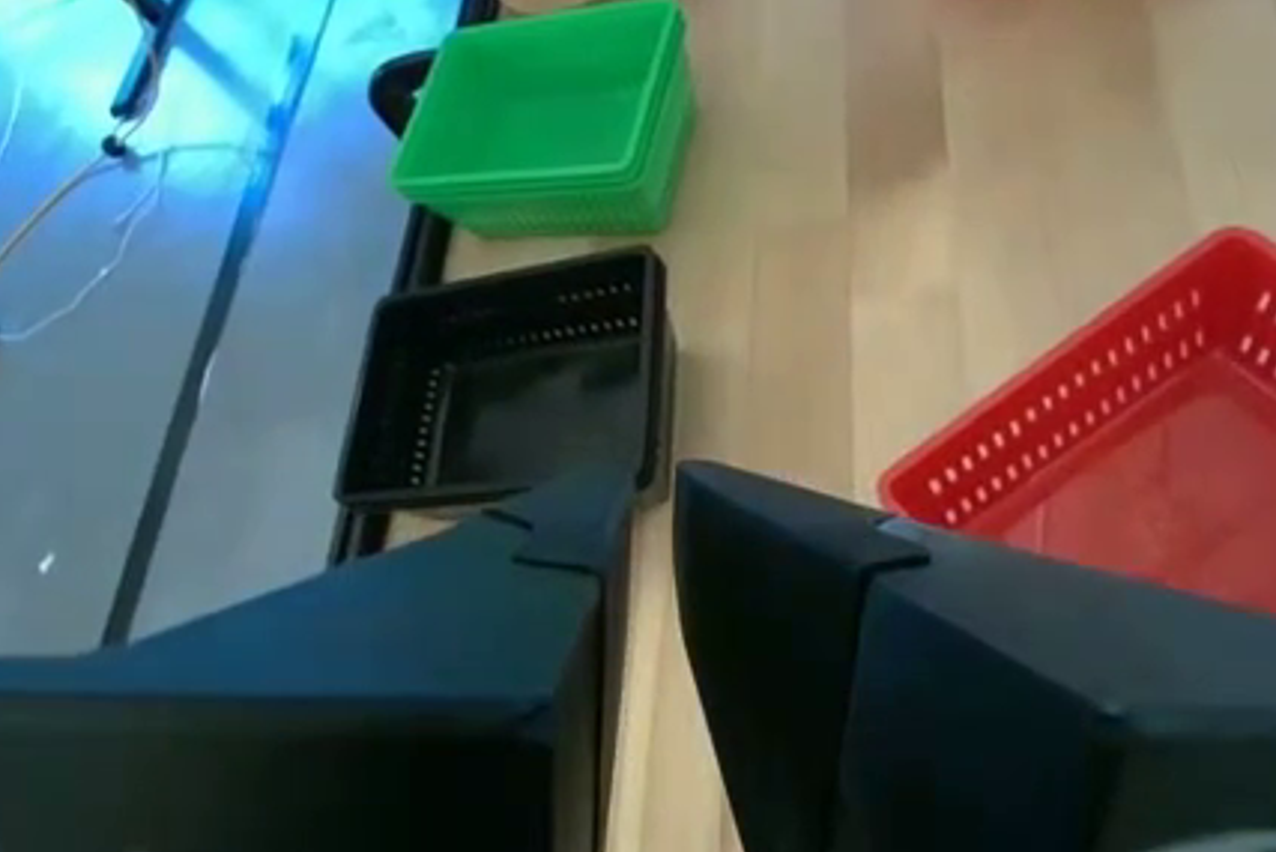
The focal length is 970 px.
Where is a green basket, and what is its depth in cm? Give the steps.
Pixel: (548, 130)
Edges: (412, 122), (692, 113)
Apparent span = √((692 - 412)² + (122 - 113)²) = 280 px
True span ≈ 16.1 cm
Distance from the camera = focal length · true span / apparent span = 970 · 16.1 / 280 = 55.8 cm
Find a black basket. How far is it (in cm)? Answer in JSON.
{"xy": [515, 372], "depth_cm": 51.2}
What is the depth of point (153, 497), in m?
1.928
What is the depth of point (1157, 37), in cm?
45.8
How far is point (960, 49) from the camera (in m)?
0.508
